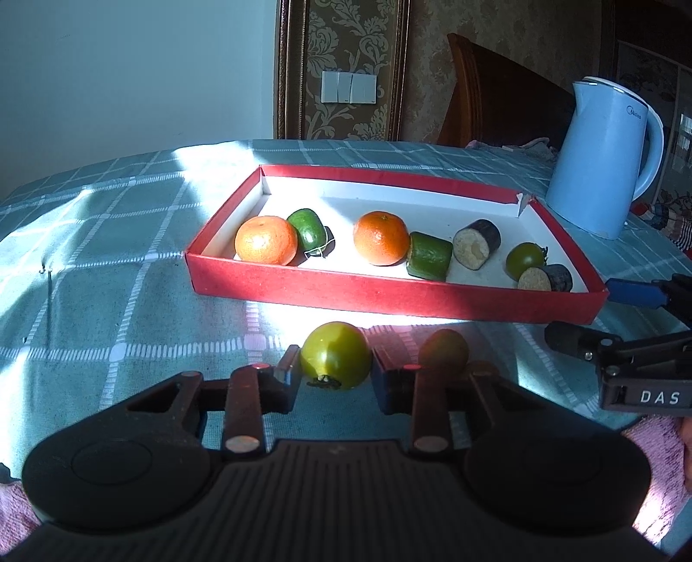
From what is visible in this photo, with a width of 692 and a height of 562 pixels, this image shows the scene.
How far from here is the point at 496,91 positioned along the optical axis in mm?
990

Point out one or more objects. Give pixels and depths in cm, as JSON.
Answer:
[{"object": "brown fruit", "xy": [443, 349], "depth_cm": 15.8}, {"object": "small green fruit", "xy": [308, 234], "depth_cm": 24.4}, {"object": "yellow-green tomato", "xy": [336, 361], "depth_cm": 13.2}, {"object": "green tomato", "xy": [526, 260], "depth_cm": 23.1}, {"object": "bench", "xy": [130, 268], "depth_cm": 23.0}, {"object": "red tray", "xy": [389, 294], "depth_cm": 19.5}]

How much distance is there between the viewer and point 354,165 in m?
0.461

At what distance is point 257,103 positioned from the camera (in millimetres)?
737

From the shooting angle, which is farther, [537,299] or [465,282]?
[465,282]

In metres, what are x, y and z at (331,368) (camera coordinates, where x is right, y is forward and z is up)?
(-0.002, 0.132, -0.040)

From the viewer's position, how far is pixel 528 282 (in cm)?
21.3

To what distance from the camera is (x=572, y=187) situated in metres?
0.373

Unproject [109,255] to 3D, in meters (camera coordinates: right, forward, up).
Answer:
(-0.209, 0.243, 0.016)

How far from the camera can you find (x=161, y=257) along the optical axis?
0.808 feet

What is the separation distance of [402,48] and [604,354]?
98.1 cm

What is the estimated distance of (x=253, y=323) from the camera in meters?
0.196

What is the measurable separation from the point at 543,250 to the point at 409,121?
92.5 cm

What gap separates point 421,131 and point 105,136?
3.313ft

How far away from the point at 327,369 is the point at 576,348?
5.34 inches

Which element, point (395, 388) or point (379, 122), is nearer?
point (395, 388)

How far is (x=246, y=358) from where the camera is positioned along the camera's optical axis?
0.173 m

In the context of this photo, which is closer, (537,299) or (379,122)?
(537,299)
